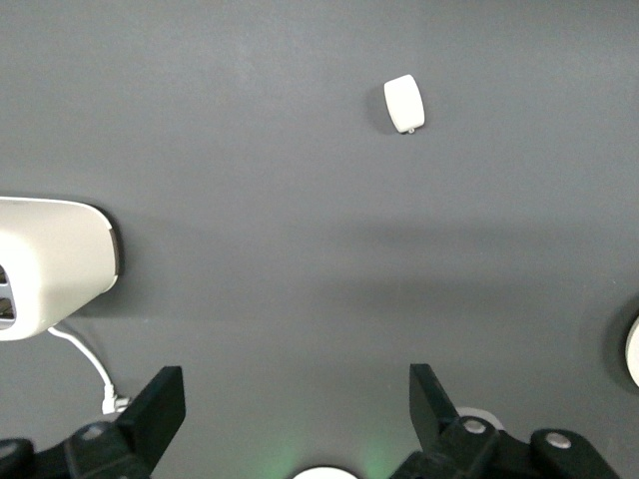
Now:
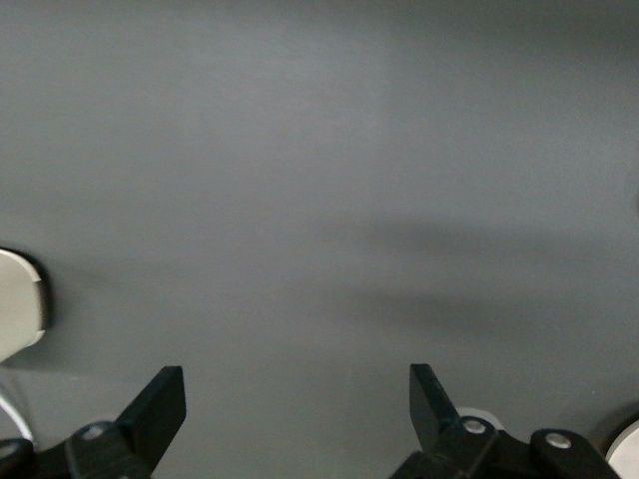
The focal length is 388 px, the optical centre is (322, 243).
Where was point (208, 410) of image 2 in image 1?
[271, 340]
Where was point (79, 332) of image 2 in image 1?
[149, 277]
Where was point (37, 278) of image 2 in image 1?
[110, 227]
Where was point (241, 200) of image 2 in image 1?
[297, 138]
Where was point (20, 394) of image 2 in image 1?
[96, 340]
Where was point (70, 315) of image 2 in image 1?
[140, 261]
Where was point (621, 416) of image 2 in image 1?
out of view
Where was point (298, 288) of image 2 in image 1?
[351, 217]
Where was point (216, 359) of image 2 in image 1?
[277, 291]
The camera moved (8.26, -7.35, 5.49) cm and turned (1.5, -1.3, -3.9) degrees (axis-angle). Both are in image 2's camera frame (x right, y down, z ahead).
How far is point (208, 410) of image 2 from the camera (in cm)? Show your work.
Match in image 1: (271, 340)
Lens distortion: small
Without the rotation = (271, 340) rotated by (-1.5, 1.3, 3.9) degrees = (273, 347)
Parallax in x = 273 - 208 = 65 px
Pixels from centre = 273 - 322 = -49 px
Depth = (focal length · move right - pixels from centre · move ahead) / parallax = (388 · 8.26 - (-49) · 5.49) / 65 = (3204.88 - (-269.01)) / 65 = 3473.89 / 65 = 53.4 cm
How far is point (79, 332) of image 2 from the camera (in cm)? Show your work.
Match in image 1: (149, 277)
Lens distortion: small
Without the rotation = (149, 277) rotated by (-1.5, 1.3, 3.9) degrees = (157, 275)
Parallax in x = 157 - 79 = 78 px
Pixels from centre = 157 - 322 = -165 px
Depth = (focal length · move right - pixels from centre · move ahead) / parallax = (388 · 8.26 - (-165) · 5.49) / 78 = (3204.88 - (-905.85)) / 78 = 4110.73 / 78 = 52.7 cm
